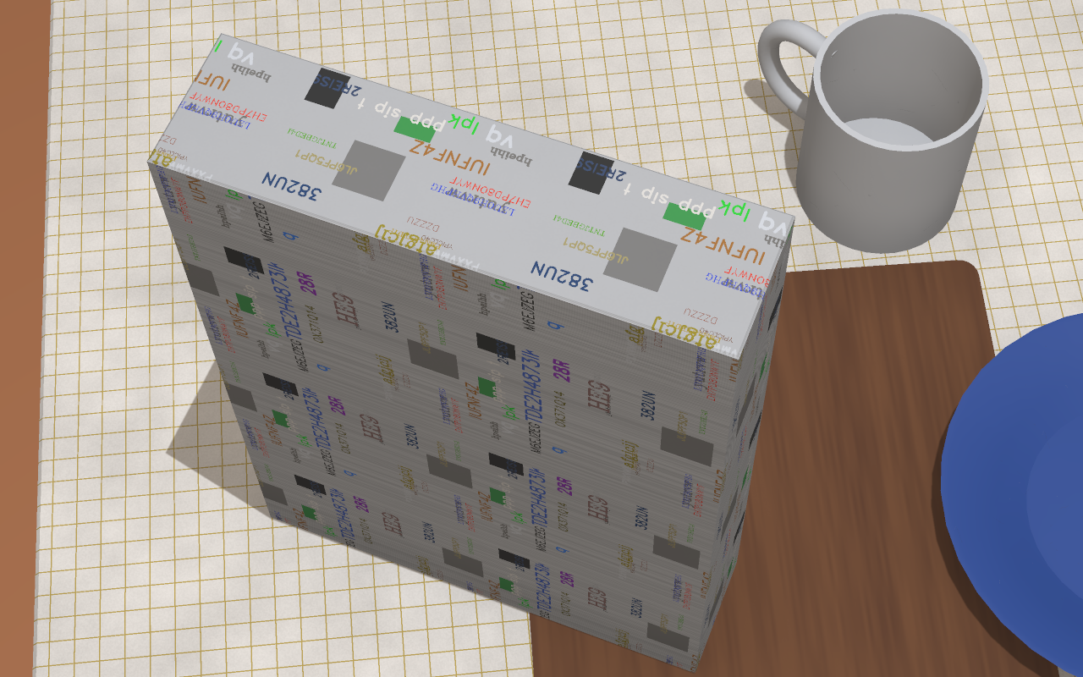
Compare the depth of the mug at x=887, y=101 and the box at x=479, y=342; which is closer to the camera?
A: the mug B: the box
B
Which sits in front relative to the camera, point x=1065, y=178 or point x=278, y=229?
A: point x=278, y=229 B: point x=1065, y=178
A
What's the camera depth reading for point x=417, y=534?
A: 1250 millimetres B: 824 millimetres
B
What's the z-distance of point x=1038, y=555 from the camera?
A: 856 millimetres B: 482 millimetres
A
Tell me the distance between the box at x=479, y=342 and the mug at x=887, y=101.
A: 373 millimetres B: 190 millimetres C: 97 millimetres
A
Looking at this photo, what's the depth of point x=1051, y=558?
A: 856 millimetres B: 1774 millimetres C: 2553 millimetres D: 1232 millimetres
A
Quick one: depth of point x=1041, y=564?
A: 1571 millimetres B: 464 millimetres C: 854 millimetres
C
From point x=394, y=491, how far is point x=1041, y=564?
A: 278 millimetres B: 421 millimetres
A
